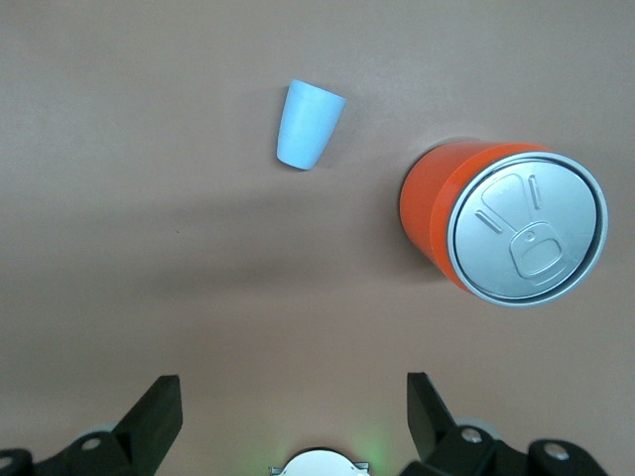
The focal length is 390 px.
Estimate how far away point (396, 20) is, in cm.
52.4
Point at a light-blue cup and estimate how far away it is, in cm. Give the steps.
Location: (312, 113)
Endpoints: (290, 165), (319, 88)
Size in pixels = √((319 - 290)² + (165 - 88)²) = 82 px
True size ≈ 11.0 cm
Distance = focal length × true size / size in pixels = 390 × 11.0 / 82 = 52.3 cm
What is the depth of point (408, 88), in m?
0.55
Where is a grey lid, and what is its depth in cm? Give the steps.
Location: (530, 220)
Endpoints: (449, 229), (606, 229)
Size in pixels = 606 - 449 = 157 px
True size ≈ 16.0 cm
Distance = focal length × true size / size in pixels = 390 × 16.0 / 157 = 39.7 cm
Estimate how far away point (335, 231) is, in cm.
60.0
